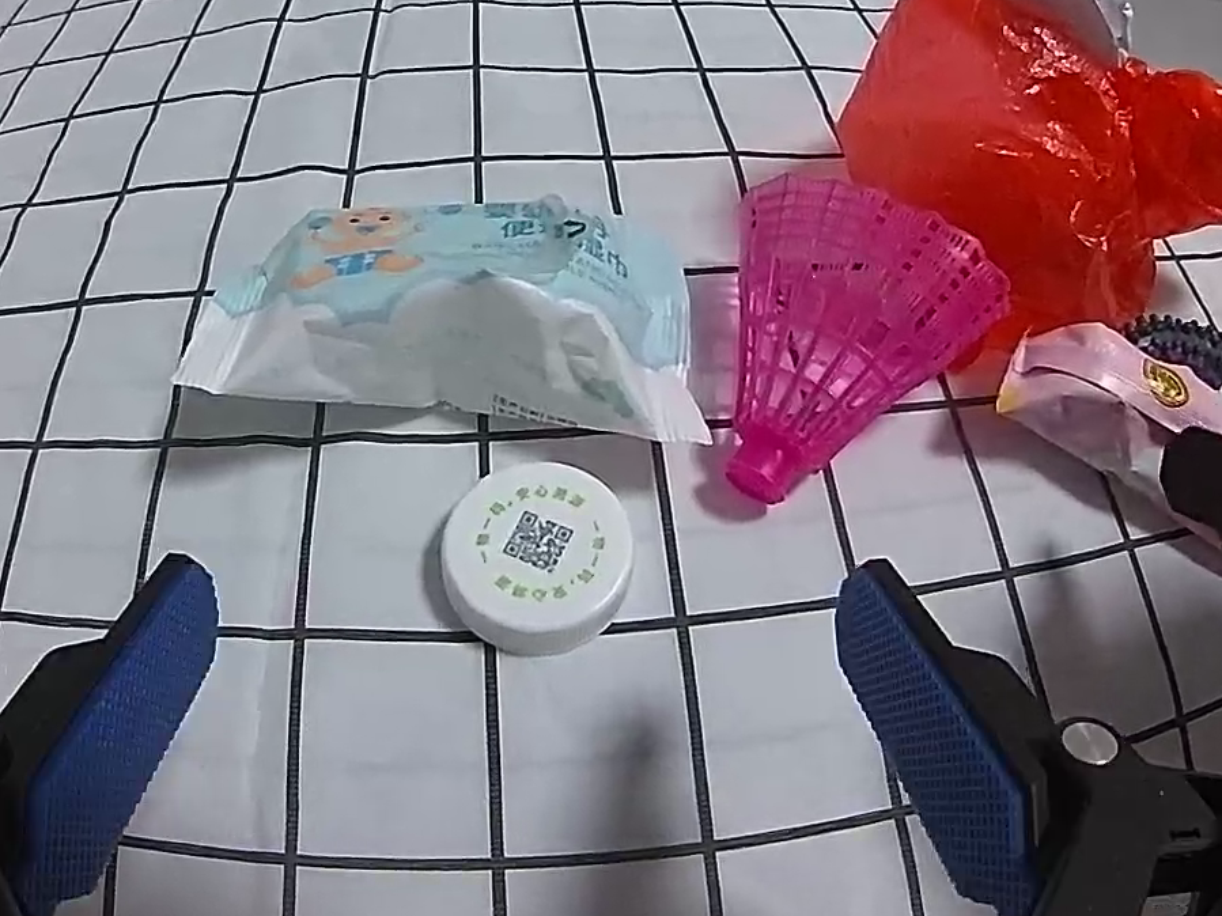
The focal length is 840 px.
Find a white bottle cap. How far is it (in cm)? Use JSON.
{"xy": [538, 547], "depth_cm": 16.0}
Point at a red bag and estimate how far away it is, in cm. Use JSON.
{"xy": [1067, 161], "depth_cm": 15.5}
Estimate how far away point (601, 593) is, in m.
0.154
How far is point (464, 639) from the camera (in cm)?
15.9
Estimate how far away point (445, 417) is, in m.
0.192
